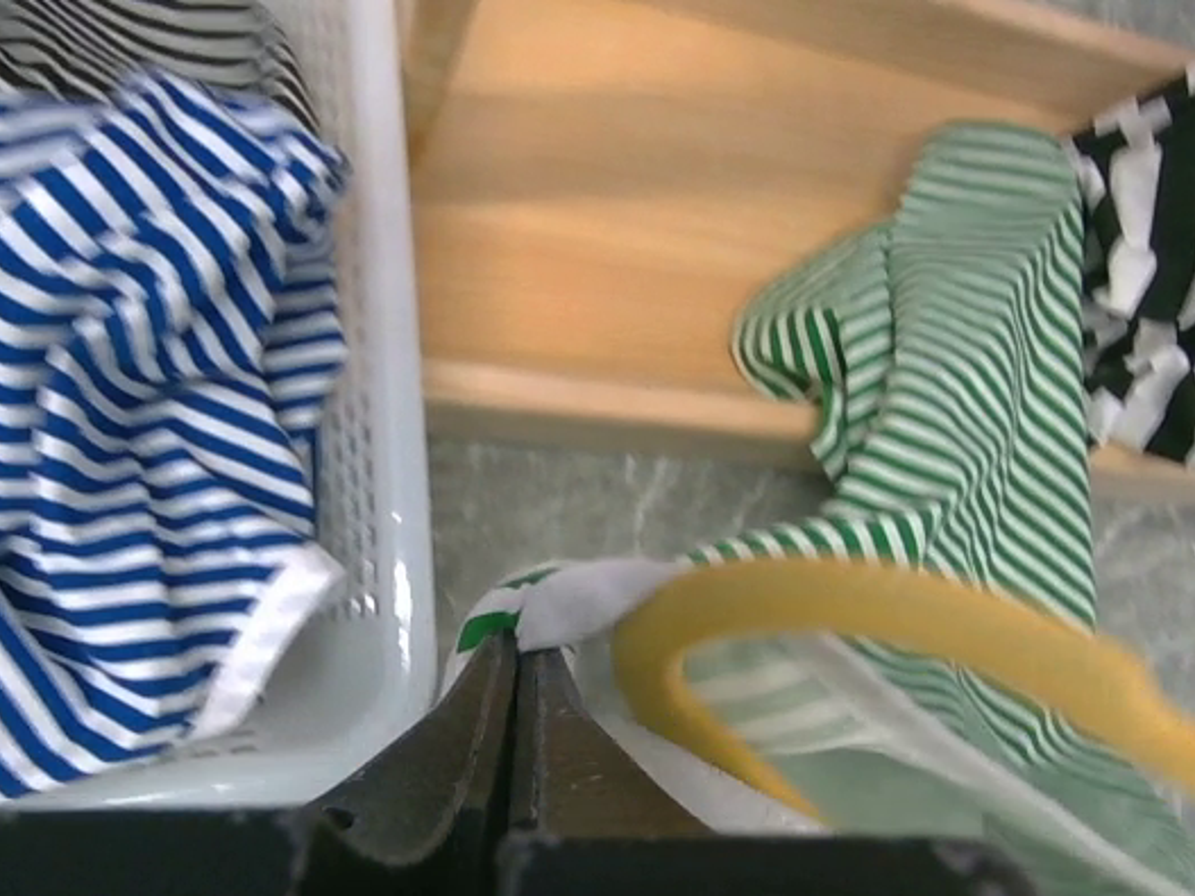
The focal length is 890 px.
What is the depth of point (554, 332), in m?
0.388
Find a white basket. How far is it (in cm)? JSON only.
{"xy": [350, 686], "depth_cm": 26.2}
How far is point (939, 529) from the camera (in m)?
0.344
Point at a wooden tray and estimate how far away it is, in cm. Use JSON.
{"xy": [633, 159], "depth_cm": 41.0}
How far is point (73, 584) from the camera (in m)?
0.216
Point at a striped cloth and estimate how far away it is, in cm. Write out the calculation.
Pixel: (94, 345)
Endpoints: (91, 107), (91, 772)
Span in pixels = 772 - 107 = 665 px
Real span ≈ 16.0 cm
Depth = focal length · real span / span in pixels = 890 · 16.0 / 665 = 21.4 cm
